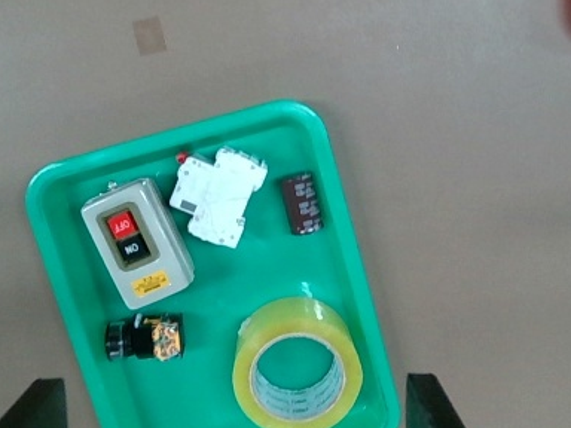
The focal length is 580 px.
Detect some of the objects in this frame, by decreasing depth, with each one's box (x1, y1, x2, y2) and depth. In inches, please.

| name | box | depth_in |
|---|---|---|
| black cylindrical capacitor | [281, 172, 323, 235] | 19.3 |
| white circuit breaker | [170, 147, 268, 248] | 18.9 |

